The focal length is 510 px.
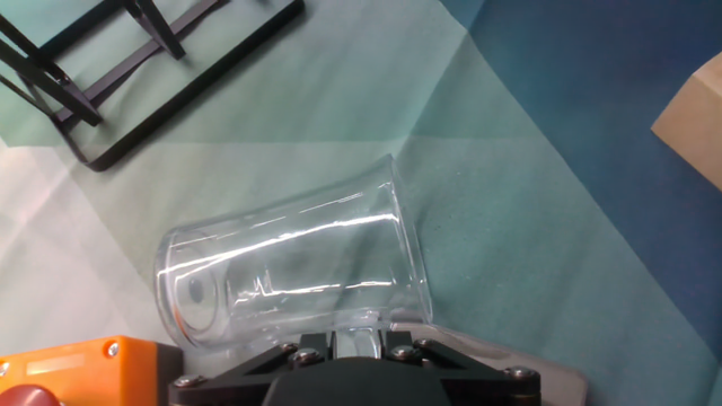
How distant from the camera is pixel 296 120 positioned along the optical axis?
35.7cm

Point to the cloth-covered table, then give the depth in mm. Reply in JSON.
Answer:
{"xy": [542, 226], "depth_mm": 306}

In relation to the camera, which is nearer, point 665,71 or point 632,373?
point 632,373

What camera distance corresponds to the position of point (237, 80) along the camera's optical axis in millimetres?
376

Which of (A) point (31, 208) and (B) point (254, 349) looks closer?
(B) point (254, 349)

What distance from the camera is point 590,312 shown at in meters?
0.28

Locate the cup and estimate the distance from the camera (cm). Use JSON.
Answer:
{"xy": [288, 271], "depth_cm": 30.3}

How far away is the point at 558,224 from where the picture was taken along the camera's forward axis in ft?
1.00

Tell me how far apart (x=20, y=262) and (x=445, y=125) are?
0.30 m

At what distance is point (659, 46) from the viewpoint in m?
0.34

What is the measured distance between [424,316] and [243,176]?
153mm

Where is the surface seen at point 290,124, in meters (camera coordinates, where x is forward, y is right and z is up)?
(0.357, -0.052, 0.052)

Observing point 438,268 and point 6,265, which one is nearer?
point 438,268

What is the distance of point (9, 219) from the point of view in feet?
1.18

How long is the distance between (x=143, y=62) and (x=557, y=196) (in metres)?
0.32

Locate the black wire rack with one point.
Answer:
[124,85]

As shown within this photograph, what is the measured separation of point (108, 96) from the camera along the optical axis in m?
0.39

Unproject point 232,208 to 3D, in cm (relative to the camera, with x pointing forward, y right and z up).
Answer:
(33.9, -8.7, -0.6)

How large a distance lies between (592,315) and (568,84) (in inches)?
5.92

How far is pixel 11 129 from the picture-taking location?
38.9 centimetres
